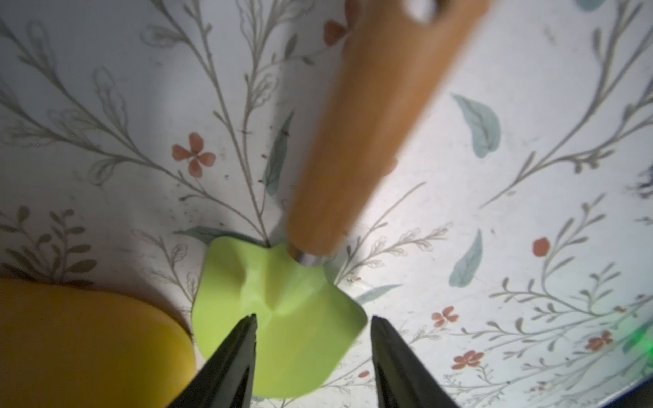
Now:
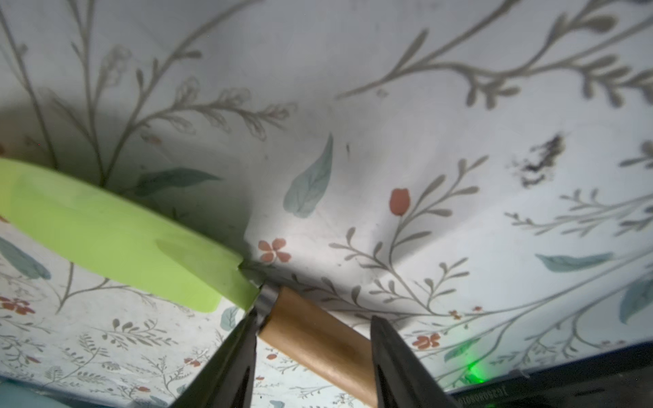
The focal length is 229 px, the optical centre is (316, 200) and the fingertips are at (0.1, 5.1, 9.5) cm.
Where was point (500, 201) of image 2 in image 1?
[627, 215]
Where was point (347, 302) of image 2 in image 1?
[512, 333]
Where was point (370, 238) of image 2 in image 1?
[523, 279]
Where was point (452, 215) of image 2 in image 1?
[589, 239]
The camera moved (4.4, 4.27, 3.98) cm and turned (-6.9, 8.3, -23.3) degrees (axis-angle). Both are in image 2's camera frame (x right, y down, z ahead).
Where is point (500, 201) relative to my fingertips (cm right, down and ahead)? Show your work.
Same point in image 1: (627, 215)
Lens distortion: small
Corrected for the turn = (627, 215) rotated by (6.9, -8.3, 23.3) degrees = (522, 283)
Parallax in y = 283 - 201 = 82 px
Pixels from centre = 283 - 200 = 83 px
Depth = (focal length * move down - pixels from centre * move ahead) / parallax = (229 * 4.27 - 83 * 3.98) / 82 = (977.83 - 330.34) / 82 = 647.49 / 82 = 7.9 cm
Right of the camera = (x - centre x) * depth / focal length = (500 - 316) * 7.9 / 229 = 6.3 cm
Down from the camera = (y - centre y) * depth / focal length = (201 - 200) * 7.9 / 229 = 0.0 cm
Offset = (right, down, depth) - fingertips = (6.3, 0.0, 7.9) - (0.1, 5.1, 9.5) = (6.2, -5.1, -1.6) cm
If I closed now, would that point be between the fingertips? no
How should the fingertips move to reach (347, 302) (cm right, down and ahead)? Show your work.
Same point in image 1: (512, 333)
Lens distortion: small, but non-square pixels can throw off triangulation
Depth by eye: about 11.7 cm
Right of the camera: about 1.6 cm
Down from the camera: about 4.9 cm
Offset = (right, down, depth) - fingertips = (1.6, 4.9, 11.7) - (0.1, 5.1, 9.5) = (1.5, -0.2, 2.2) cm
If I closed now, would that point be between the fingertips? no
